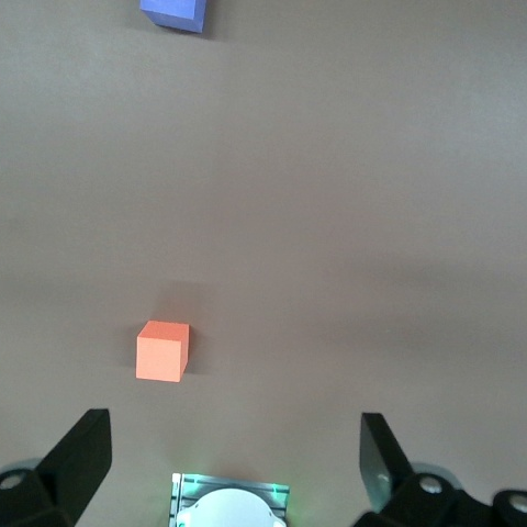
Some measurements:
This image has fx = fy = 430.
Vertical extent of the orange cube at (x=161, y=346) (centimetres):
6.3
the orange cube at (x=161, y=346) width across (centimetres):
6.6
